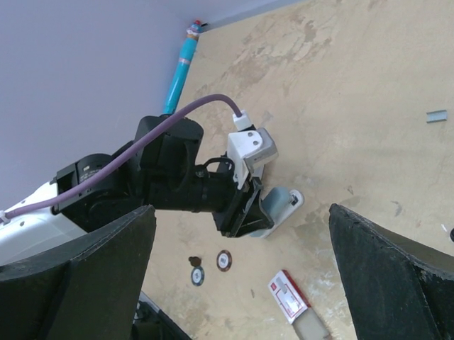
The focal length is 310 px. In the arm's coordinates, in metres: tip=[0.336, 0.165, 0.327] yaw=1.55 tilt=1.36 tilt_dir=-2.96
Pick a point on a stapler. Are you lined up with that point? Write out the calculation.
Stapler: at (277, 205)
Where the gripper would land if lowered straight down: (427, 284)
Offset right in the picture ~ -0.162 m
Offset up in the picture ~ 0.124 m
Picture right, in the arm's axes = (cos(yaw), sin(yaw)) = (cos(1.55), sin(1.55)) = (0.021, 1.000)
Picture up, in the arm's axes = (-sin(yaw), cos(yaw)) = (-1.000, 0.021)
Move = offset right * picture right + offset up * picture up = -0.162 * (0.021, 1.000) + 0.124 * (-1.000, 0.021) = (-0.127, -0.159) m
Target = tip + move = (0.336, 0.165) + (-0.127, -0.159) = (0.209, 0.006) m
Length of the move = sqrt((-0.127)**2 + (-0.159)**2) = 0.203 m
Lined up (within 0.02 m)? 0.203 >= 0.02, so no
